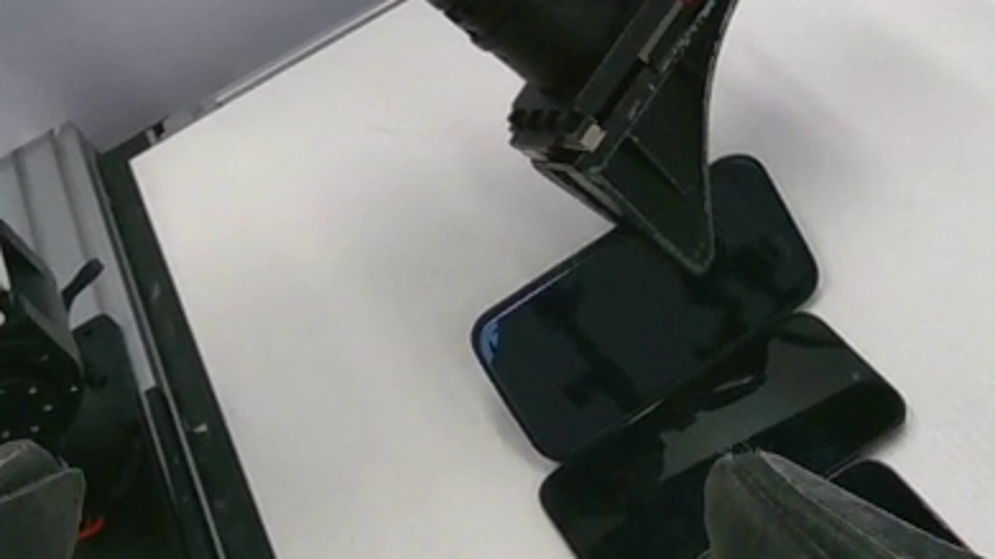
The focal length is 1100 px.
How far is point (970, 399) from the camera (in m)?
0.445
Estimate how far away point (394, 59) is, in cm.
68.6
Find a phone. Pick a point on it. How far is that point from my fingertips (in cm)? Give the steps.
Where the fingertips would meet: at (388, 472), depth ≈ 14.9 cm
Phone: at (621, 322), depth ≈ 50.7 cm
Forward = object depth - fingertip depth = 50.7 - 14.9 = 35.8 cm
Right of the fingertips ≈ 10.1 cm
Down from the fingertips ≈ -2.5 cm
Straight-line distance = sqrt(forward^2 + right^2 + down^2) = sqrt(35.8^2 + 10.1^2 + (-2.5)^2) = 37.3 cm
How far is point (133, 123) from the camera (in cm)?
76.9
